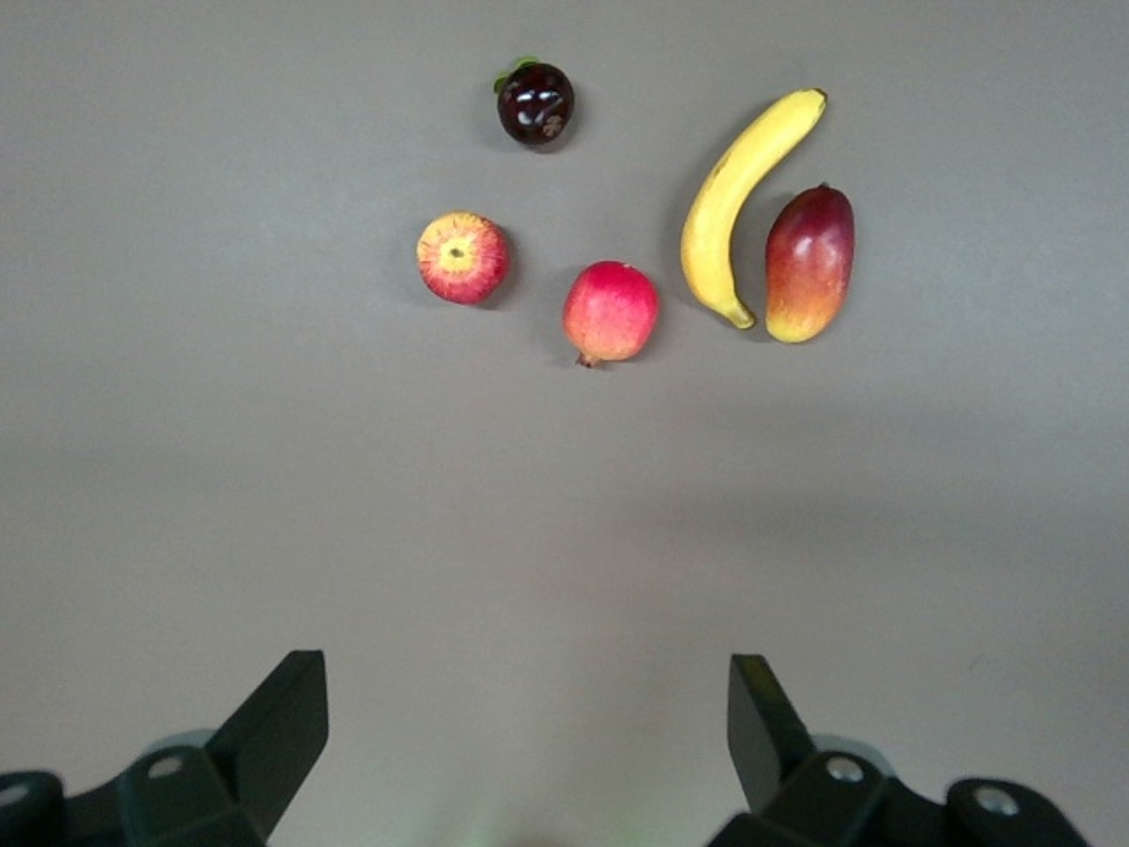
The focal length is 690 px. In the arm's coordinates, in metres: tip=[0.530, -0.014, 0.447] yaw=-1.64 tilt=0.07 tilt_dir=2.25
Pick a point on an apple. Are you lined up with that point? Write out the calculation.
Apple: pixel (461, 251)
Going straight down, the gripper lands at: (586, 431)
Gap right in the picture ≈ -0.091 m
Gap up in the picture ≈ 0.151 m
Picture right, in the arm's axes = (cos(yaw), sin(yaw)) = (cos(-1.64), sin(-1.64)) = (-0.069, -0.998)
Picture up, in the arm's axes = (-sin(yaw), cos(yaw)) = (0.998, -0.069)
Move = gap right × picture right + gap up × picture up = -0.091 × (-0.069, -0.998) + 0.151 × (0.998, -0.069) = (0.157, 0.080) m
Goal = tip + move = (0.530, -0.014) + (0.157, 0.080) = (0.687, 0.066) m
Distance to move = √(0.157² + 0.080²) = 0.176 m
Lined up (within 0.02 m)? 0.176 ≥ 0.02, so no
